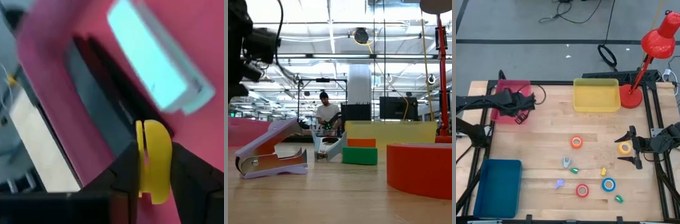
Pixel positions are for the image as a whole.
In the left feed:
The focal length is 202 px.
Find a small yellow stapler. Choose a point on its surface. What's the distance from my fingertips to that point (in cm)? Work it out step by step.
Where the fingertips would meet: at (152, 149), depth ≈ 11.0 cm
Small yellow stapler: at (153, 160), depth ≈ 9.1 cm
Forward = object depth − fingertip depth = 9.1 − 11.0 = -1.9 cm
Right of the fingertips ≈ -0.1 cm
Down from the fingertips ≈ 0.2 cm
Straight-line distance = √(forward² + right² + down²) = √((-1.9)² + (-0.1)² + 0.2²) = 1.9 cm
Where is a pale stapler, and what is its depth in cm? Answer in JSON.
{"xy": [157, 65], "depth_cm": 15.0}
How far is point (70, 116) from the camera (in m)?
0.215
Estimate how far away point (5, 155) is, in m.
2.037
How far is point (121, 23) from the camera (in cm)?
16.9
